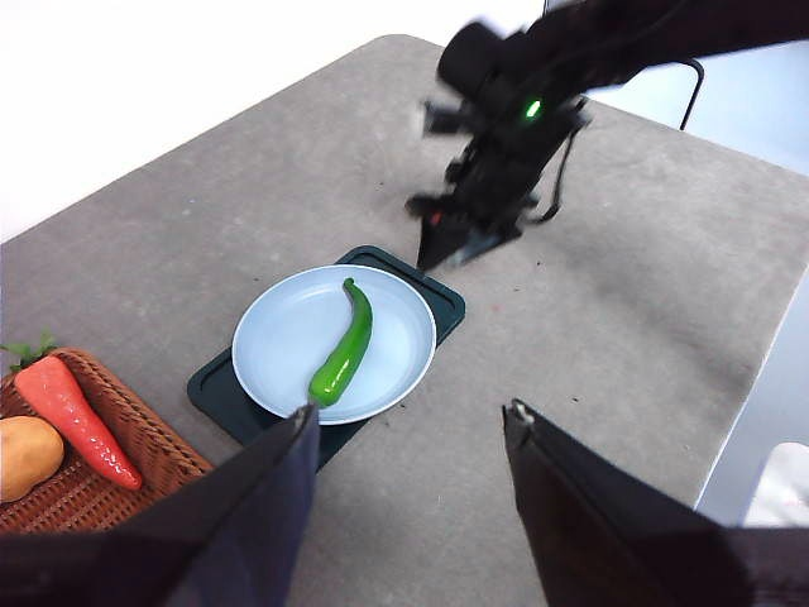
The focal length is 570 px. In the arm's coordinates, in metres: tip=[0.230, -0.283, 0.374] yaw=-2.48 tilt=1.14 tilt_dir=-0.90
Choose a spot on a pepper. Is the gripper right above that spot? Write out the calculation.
Pepper: at (344, 349)
Spot straight below the gripper: below the picture
Gap right in the picture: about -0.074 m
Gap up in the picture: about 0.292 m
Picture right, in the arm's axes = (cos(yaw), sin(yaw)) = (cos(-2.48), sin(-2.48)) = (-0.789, -0.614)
Picture up, in the arm's axes = (-sin(yaw), cos(yaw)) = (0.614, -0.789)
Move = gap right * picture right + gap up * picture up = -0.074 * (-0.789, -0.614) + 0.292 * (0.614, -0.789) = (0.238, -0.185) m
Target = tip + move = (0.230, -0.283) + (0.238, -0.185) = (0.468, -0.468) m
Distance to move = sqrt(0.238^2 + (-0.185)^2) = 0.301 m
Lined up (within 0.02 m)? 0.301 >= 0.02, so no
